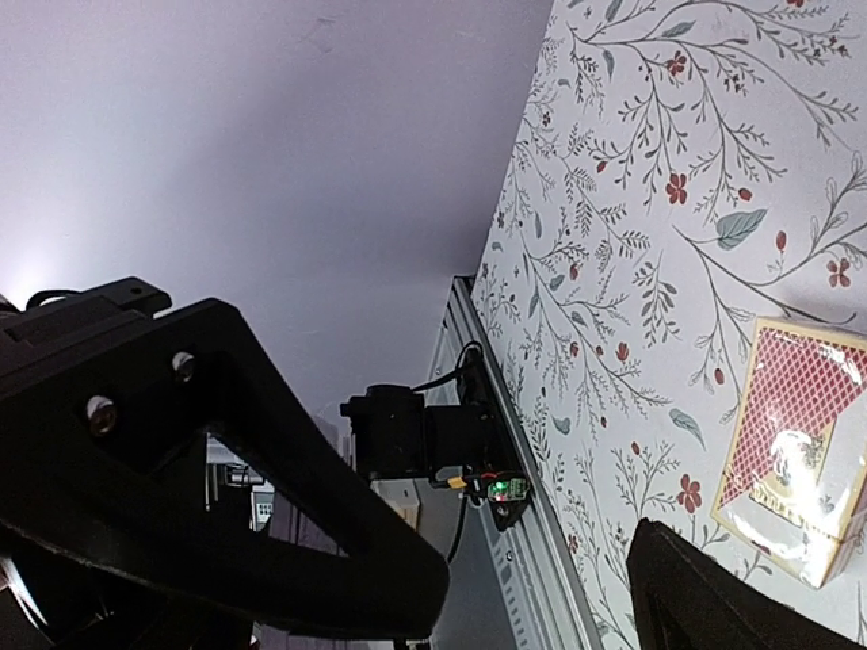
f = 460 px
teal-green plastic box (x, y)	Not in this picture.
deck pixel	column 799, row 446
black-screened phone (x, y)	Not in the image.
